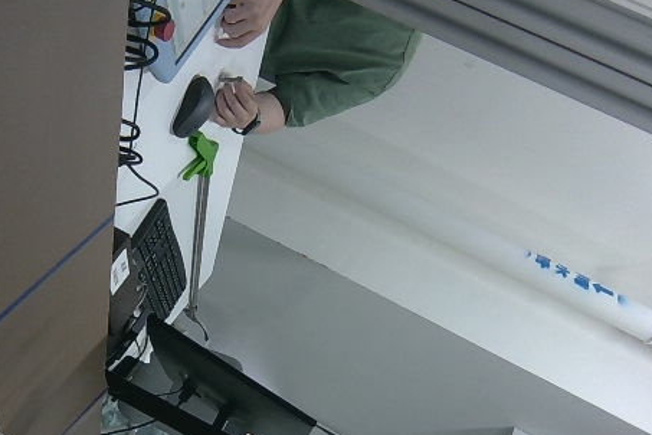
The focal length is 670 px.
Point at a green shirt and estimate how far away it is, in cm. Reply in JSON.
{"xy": [336, 54], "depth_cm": 142.8}
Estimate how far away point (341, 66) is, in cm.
144.5
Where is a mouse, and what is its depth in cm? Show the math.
Location: (197, 102)
Edges: (180, 137), (208, 82)
Apparent span = sqrt((208 - 180)^2 + (137 - 82)^2) = 62 px
Actual span: about 10.2 cm
Distance from the camera = focal length * actual span / apparent span = 670 * 10.2 / 62 = 110.2 cm
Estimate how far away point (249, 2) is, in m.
1.06
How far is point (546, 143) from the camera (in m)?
2.48
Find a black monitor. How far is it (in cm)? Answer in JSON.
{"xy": [252, 409], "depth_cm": 114.5}
